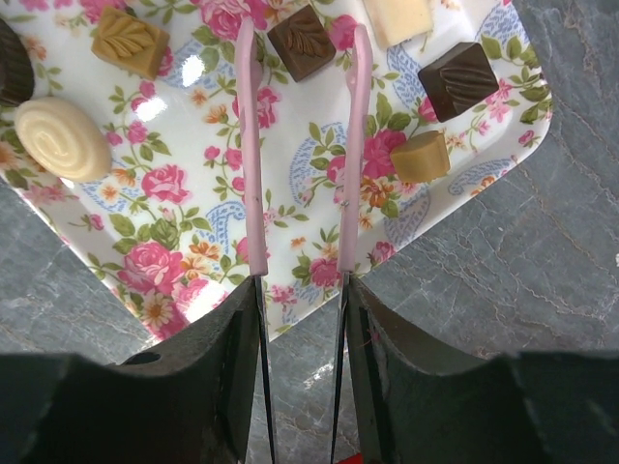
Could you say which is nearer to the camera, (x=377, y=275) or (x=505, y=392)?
(x=505, y=392)

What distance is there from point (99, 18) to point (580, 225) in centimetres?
25.7

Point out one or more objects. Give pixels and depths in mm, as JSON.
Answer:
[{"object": "dark square chocolate", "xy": [301, 43], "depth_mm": 153}, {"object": "tray", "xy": [174, 243], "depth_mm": 176}]

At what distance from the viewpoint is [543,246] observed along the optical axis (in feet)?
0.69

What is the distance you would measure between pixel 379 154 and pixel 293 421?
0.504 feet

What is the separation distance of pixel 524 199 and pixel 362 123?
0.11 metres

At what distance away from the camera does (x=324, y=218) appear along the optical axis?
0.18 m

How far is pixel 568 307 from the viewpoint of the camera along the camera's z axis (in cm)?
22.1

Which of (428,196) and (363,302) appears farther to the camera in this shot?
(428,196)

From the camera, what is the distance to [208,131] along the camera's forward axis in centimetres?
16.6

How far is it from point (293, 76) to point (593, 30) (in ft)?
0.50

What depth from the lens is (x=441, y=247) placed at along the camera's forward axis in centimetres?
20.0

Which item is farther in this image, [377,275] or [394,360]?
[377,275]

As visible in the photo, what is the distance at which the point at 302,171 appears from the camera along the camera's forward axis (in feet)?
0.58

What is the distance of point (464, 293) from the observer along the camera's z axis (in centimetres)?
20.9

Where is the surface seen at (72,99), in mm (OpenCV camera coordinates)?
(-98, -56, 156)

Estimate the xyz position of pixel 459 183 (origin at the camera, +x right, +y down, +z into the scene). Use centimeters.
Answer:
(7.4, -2.4, 18.3)

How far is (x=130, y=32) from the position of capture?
13.9 centimetres
